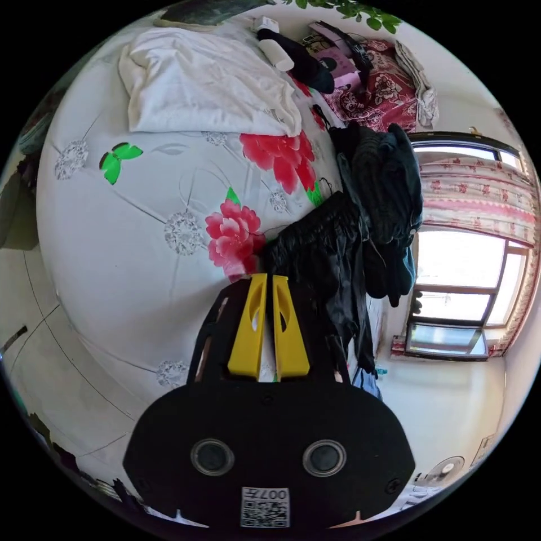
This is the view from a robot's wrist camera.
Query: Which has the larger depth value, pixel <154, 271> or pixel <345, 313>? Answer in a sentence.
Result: Pixel <345, 313> is further away.
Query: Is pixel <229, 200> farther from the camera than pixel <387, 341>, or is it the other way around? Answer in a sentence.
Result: Pixel <387, 341> is deeper.
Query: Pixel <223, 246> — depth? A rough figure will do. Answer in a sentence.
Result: Its depth is about 130 millimetres.
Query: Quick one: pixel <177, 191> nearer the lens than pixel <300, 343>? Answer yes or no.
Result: no
